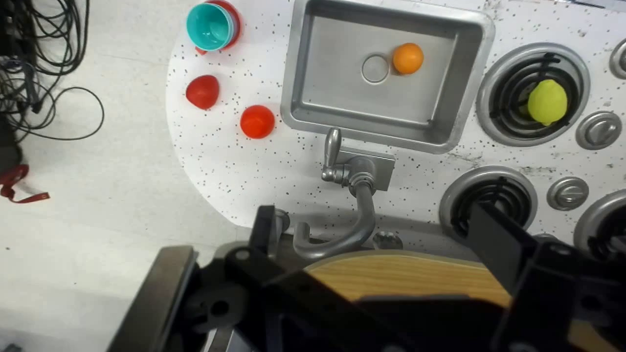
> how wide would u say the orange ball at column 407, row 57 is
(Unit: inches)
About 1.6 inches, judging by the image.
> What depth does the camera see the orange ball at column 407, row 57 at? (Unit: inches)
It's about 19.4 inches away.
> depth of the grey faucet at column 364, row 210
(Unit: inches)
Around 15.9 inches.
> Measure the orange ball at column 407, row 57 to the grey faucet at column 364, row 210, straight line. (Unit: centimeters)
23.2 centimeters
